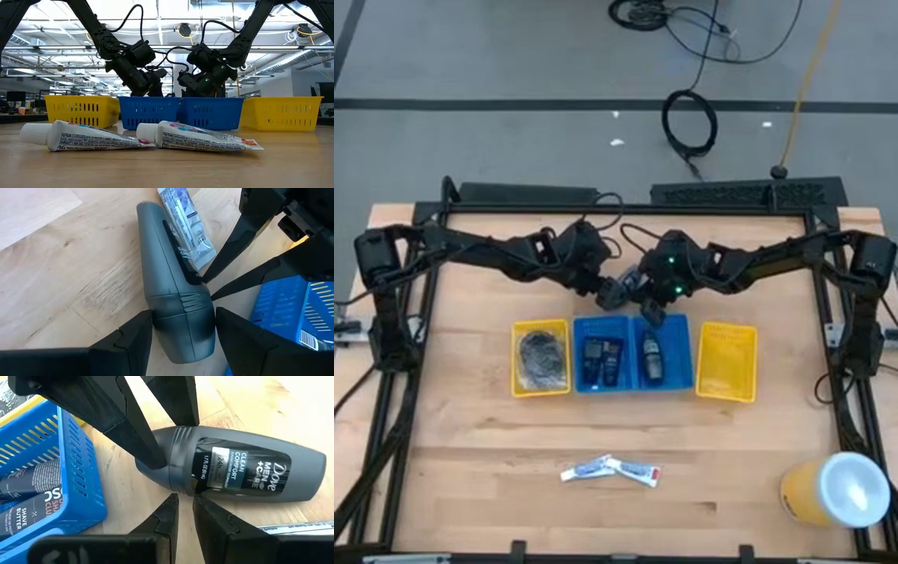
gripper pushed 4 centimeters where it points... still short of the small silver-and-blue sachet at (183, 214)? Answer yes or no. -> Yes.
